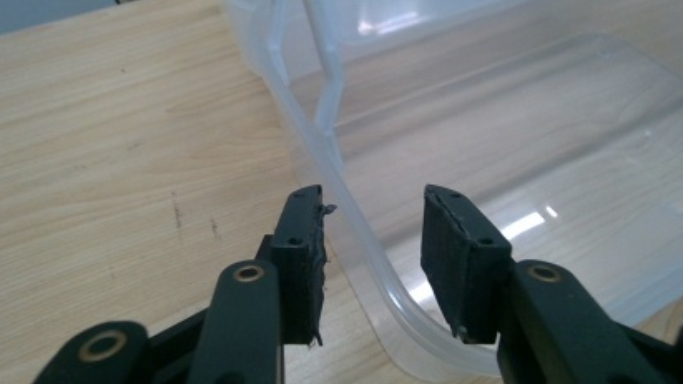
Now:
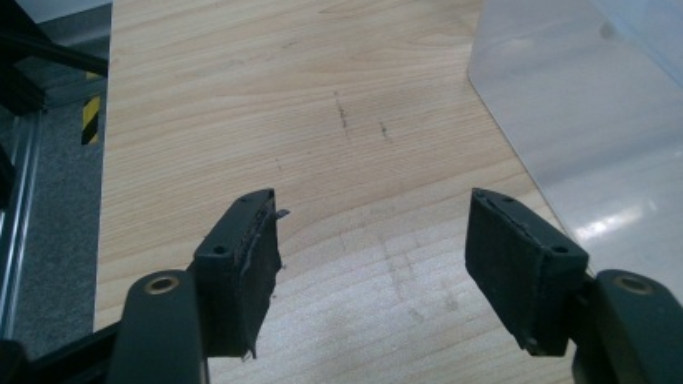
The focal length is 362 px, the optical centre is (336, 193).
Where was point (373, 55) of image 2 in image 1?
[211, 152]
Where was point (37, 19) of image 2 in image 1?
out of view
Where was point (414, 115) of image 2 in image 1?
[243, 210]
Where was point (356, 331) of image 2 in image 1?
out of view
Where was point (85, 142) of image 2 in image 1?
out of view
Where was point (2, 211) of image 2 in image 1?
out of view
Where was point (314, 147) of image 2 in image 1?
[148, 250]
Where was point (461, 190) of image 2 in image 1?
hidden
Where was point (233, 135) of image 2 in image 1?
[69, 245]
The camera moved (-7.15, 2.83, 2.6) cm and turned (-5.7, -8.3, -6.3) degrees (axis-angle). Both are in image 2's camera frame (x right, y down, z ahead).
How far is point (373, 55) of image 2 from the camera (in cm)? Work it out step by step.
In image 1: (211, 152)
Lens distortion: small
Without the rotation = (211, 152) rotated by (5.7, 8.3, 6.3) degrees = (273, 107)
Disparity in x = 273 - 373 = -100 px
Pixels from centre = 273 - 336 = -63 px
Depth = (focal length * move right - pixels from centre * move ahead) / disparity = (362 * (-7.15) - (-63) * 2.6) / (-100) = (-2588.3 - (-163.8)) / (-100) = -2424.5 / (-100) = 24.2 cm
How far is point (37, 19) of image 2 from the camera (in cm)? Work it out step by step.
In image 1: out of view, so can't triangulate
Depth by eye ~ 119.3 cm
